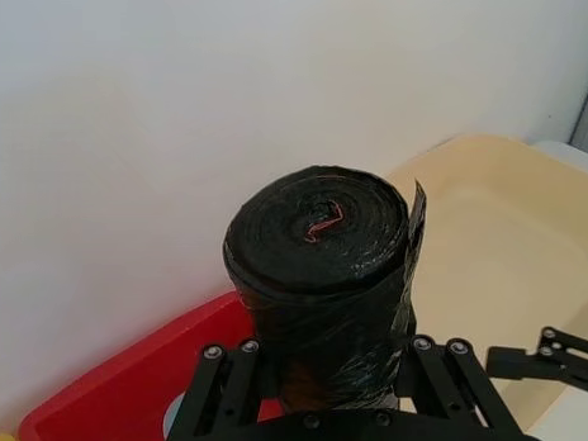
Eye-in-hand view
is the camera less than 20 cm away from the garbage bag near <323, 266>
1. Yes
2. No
1.
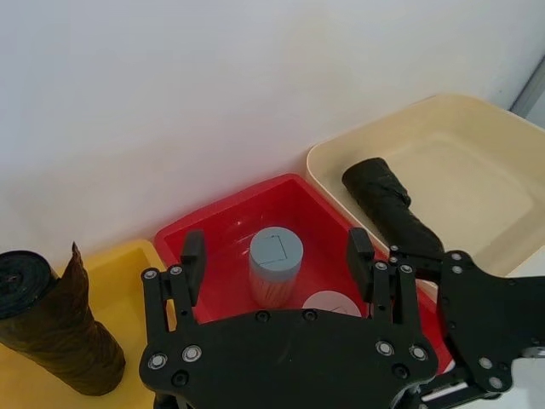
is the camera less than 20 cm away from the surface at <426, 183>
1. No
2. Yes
1.
